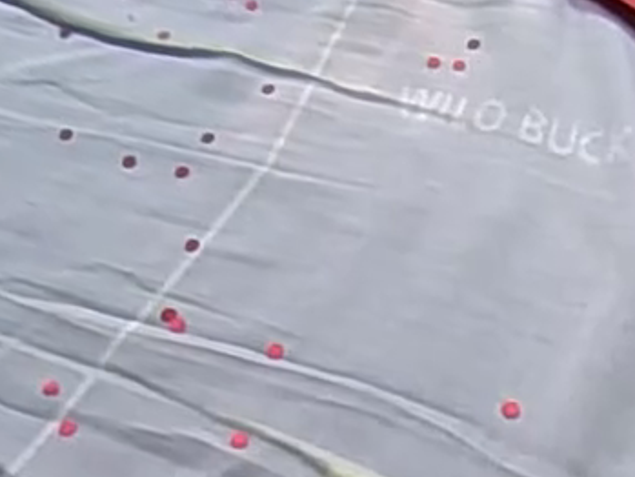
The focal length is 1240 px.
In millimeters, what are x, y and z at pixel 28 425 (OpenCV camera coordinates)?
(-86, 55, 378)

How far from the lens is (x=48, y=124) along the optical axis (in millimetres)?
488

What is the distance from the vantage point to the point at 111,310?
0.405 meters

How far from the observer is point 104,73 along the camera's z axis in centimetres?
50.7

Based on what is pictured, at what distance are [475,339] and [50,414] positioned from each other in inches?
5.12

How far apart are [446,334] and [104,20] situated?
0.235m

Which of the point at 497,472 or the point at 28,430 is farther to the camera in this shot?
the point at 28,430

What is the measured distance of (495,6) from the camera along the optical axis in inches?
19.79

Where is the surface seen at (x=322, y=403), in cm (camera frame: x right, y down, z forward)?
(0.2, 4.8, 36.5)

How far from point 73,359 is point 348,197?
0.354 feet

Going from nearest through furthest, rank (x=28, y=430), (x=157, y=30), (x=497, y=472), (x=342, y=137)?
(x=497, y=472), (x=28, y=430), (x=342, y=137), (x=157, y=30)

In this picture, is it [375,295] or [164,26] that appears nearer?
[375,295]

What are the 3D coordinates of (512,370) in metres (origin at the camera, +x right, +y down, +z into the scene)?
(0.058, 0.039, 0.365)

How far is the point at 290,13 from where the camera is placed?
20.49 inches

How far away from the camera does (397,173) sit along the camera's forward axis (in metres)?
0.436

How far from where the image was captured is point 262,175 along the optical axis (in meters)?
0.448

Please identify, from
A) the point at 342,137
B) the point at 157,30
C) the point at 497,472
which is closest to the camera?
the point at 497,472

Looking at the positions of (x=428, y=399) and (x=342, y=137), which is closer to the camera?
(x=428, y=399)

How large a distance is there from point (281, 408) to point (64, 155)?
155 millimetres

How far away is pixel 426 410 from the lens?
35.9 centimetres

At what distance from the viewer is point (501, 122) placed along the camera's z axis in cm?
45.0

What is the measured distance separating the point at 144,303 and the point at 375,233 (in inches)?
3.11

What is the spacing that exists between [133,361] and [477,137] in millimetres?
147
